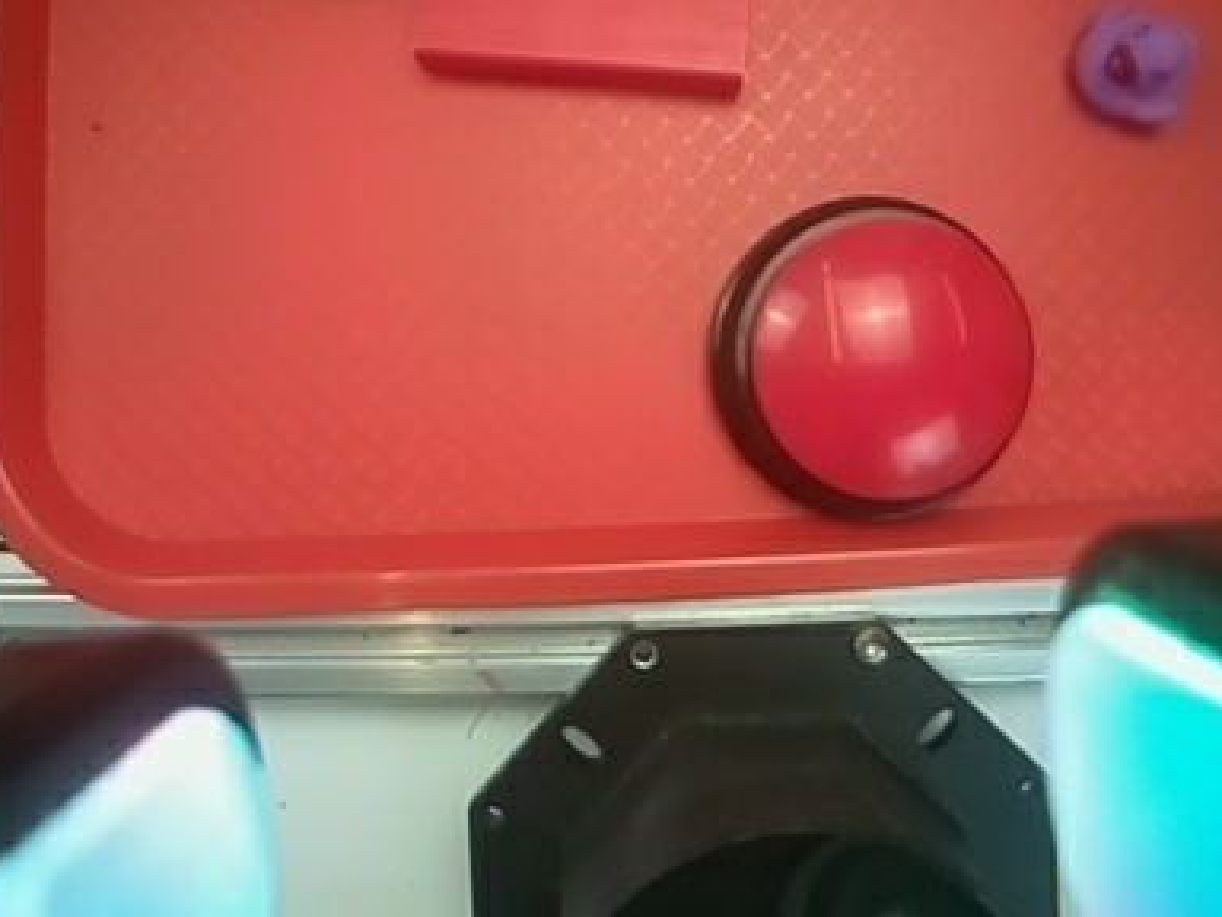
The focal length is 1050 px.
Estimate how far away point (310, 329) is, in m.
0.292
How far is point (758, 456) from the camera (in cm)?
27.8
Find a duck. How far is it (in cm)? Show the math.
Position in the image: (1134, 68)
Opposite edges: (1075, 47), (1187, 85)
Size in pixels = sqrt((1187 - 1075)^2 + (85 - 47)^2) = 118 px
Real size ≈ 3.4 cm
Depth = focal length * real size / size in pixels = 1050 * 3.4 / 118 = 30.3 cm
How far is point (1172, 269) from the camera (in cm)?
30.0
